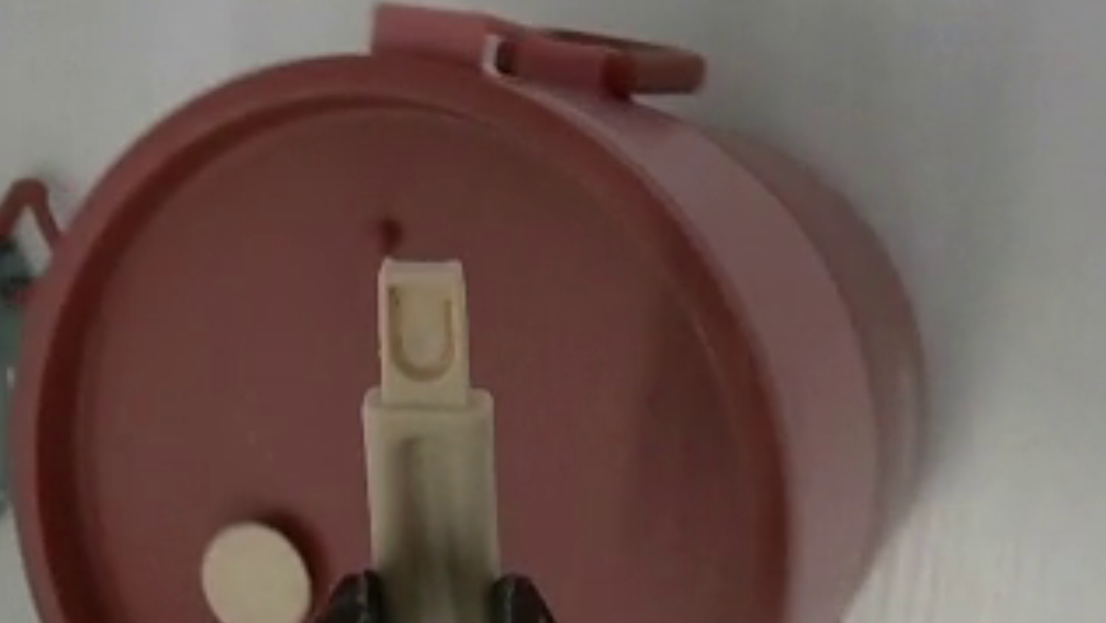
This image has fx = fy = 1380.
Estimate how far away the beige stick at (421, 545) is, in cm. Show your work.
True size ≈ 1.4 cm
Opposite edges: (373, 547), (499, 543)
Apparent size = √((499 − 373)² + (547 − 543)²) = 126 px
Distance from the camera = focal length × true size ÷ apparent size = 1380 × 1.4 ÷ 126 = 15.3 cm
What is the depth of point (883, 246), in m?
0.341
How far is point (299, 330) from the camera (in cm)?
23.3
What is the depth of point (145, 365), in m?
0.248
